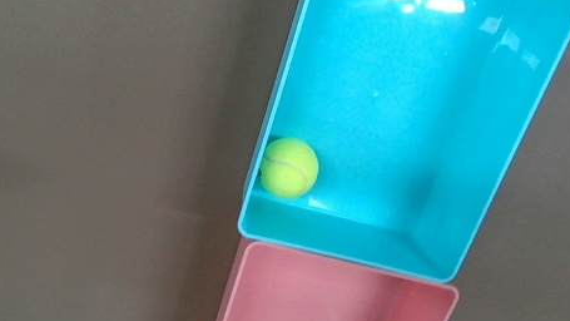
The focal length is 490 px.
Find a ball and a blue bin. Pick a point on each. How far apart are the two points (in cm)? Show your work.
Ball: at (288, 169), depth ≈ 50.5 cm
Blue bin: at (435, 23), depth ≈ 51.9 cm
Difference across the image ≈ 22.6 cm
Depth difference = 51.9 - 50.5 = 1.4 cm
Total distance = sqrt(difference across the image^2 + depth difference^2) = sqrt(22.6^2 + 1.4^2) = 22.6 cm
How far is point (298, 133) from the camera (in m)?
0.56
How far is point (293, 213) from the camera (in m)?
0.56
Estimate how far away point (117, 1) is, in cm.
49.8
